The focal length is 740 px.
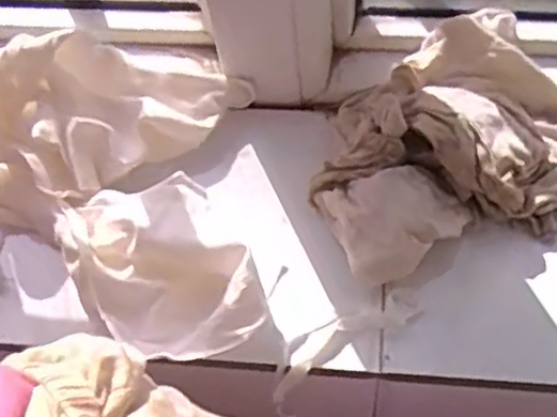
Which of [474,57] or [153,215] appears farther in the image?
[474,57]

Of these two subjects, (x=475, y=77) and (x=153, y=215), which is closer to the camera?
(x=153, y=215)

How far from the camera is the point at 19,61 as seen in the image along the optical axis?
1.632 feet

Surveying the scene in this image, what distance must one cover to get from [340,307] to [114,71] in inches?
9.38

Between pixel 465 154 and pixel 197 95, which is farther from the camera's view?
pixel 197 95

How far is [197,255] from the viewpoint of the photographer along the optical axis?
0.459 m

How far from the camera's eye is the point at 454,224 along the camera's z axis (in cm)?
47.3

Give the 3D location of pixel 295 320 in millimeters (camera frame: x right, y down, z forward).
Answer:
(11, 71, 467)

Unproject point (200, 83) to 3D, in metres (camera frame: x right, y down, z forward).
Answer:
(-0.057, -0.091, 0.538)

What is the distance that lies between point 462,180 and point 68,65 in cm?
28.1

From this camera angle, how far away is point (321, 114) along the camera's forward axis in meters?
0.553

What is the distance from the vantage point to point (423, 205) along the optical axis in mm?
472

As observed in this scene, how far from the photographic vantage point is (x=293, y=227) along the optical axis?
0.507 metres

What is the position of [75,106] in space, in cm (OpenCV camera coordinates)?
(-14.5, -7.3, 53.2)

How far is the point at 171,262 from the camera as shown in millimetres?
467

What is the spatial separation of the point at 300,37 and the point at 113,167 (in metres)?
0.162

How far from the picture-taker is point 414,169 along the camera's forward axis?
0.492 meters

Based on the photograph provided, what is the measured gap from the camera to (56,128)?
0.497m

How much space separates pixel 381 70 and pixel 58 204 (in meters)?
0.250

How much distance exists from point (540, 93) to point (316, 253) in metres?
0.203

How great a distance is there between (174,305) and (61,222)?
96mm
